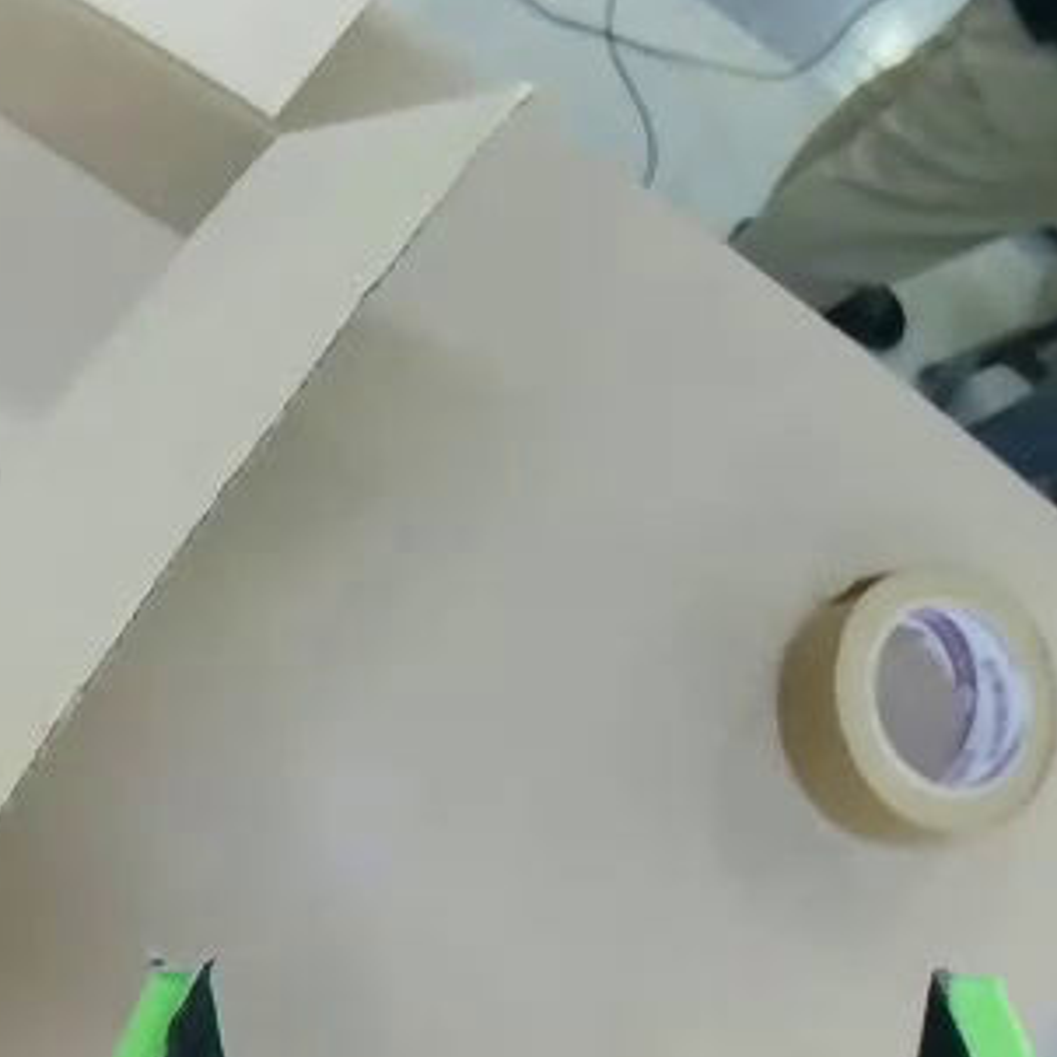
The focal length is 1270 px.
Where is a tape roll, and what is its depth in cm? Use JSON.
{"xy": [918, 680], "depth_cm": 54.6}
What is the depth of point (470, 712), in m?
0.49
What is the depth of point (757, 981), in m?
0.50
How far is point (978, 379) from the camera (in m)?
1.60
